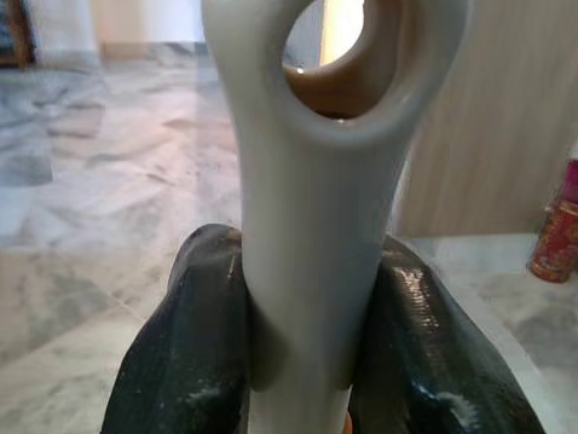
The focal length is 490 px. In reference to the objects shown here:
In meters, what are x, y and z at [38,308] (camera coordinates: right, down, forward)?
(-0.553, 0.202, 1.044)

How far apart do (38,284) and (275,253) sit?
1202mm

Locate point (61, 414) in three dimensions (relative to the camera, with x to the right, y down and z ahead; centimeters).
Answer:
(-41.0, 35.5, 85.5)

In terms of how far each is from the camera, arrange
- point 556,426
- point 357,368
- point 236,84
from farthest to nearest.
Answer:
point 556,426
point 357,368
point 236,84

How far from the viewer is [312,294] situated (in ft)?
0.224

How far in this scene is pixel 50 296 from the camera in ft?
3.539

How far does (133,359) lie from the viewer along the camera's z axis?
6.1cm

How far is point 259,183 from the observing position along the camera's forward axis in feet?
0.205

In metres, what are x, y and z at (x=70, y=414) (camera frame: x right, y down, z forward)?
(-0.393, 0.355, 0.856)

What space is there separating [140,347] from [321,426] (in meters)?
0.043

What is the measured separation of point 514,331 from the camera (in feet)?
3.572

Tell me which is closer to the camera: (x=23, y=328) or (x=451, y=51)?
(x=451, y=51)

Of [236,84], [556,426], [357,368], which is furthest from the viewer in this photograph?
[556,426]

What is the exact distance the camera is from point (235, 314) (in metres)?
0.067

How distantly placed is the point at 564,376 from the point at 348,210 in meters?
1.122

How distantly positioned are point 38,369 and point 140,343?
1.013 metres

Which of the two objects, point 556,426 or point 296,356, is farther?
point 556,426

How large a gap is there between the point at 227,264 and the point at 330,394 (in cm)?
3.1

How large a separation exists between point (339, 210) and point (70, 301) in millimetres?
1140

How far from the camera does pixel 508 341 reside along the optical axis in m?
1.063

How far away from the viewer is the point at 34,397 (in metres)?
0.874

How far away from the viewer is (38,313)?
103.1 cm

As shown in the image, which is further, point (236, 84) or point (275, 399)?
point (275, 399)
